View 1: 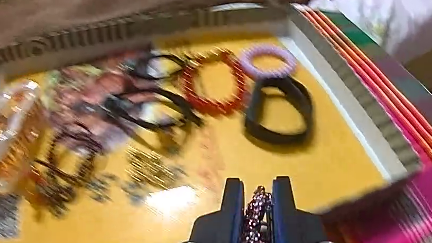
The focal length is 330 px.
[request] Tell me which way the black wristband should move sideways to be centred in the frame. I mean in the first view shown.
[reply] left
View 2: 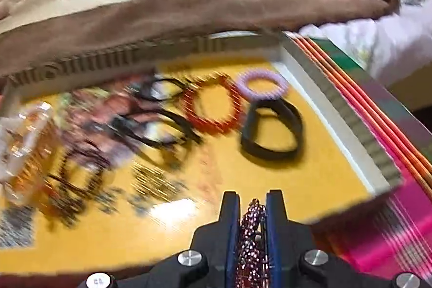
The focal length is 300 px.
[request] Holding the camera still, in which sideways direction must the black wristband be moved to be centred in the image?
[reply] left
